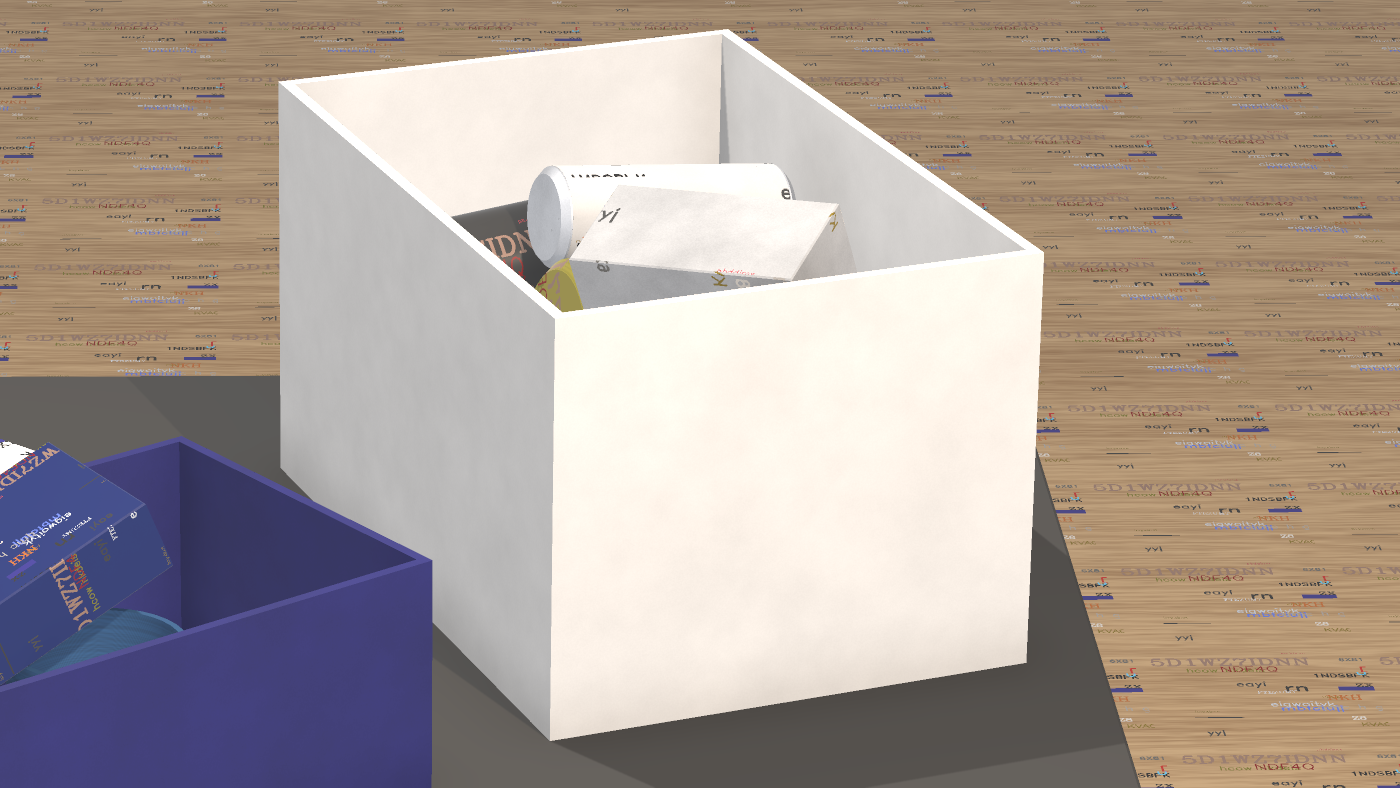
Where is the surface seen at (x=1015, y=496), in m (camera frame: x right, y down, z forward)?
(0.157, 0.051, 3.002)

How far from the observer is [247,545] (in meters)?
2.947

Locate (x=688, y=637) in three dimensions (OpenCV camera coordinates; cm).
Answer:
(-0.6, 11.9, 295.2)

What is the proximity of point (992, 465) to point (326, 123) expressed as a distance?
0.403 meters

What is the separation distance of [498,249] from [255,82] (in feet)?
8.922

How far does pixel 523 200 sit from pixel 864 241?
22.0cm

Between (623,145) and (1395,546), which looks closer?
(623,145)

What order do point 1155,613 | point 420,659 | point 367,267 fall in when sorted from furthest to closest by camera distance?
point 1155,613
point 367,267
point 420,659

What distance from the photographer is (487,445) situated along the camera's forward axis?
9.731ft

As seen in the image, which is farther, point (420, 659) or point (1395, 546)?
point (1395, 546)

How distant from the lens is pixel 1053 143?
571.0 cm

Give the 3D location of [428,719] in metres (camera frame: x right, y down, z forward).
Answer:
(-0.129, 0.155, 2.868)

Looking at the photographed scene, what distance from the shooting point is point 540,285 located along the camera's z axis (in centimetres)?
309.4

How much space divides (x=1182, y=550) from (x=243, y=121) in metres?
1.300

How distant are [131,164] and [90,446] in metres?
2.335

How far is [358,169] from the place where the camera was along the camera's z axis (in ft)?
10.124

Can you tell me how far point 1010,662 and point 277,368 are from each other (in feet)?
7.058

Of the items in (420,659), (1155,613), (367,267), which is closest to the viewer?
(420,659)

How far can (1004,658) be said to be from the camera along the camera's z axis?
303.3 centimetres

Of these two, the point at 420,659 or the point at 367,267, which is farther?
the point at 367,267

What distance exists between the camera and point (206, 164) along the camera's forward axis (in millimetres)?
5604

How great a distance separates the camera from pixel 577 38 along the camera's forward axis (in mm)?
5980

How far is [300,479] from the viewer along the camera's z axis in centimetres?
323.5
